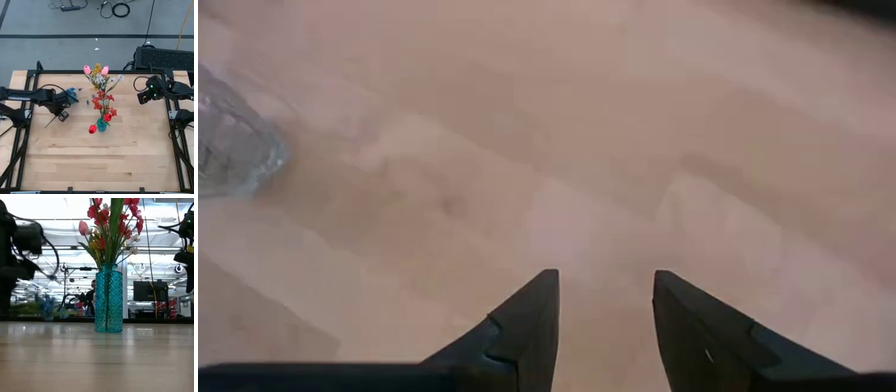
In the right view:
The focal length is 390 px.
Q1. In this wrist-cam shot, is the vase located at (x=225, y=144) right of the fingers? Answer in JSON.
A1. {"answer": false}

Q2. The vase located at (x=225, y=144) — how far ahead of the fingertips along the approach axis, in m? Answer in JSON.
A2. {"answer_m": 0.106}

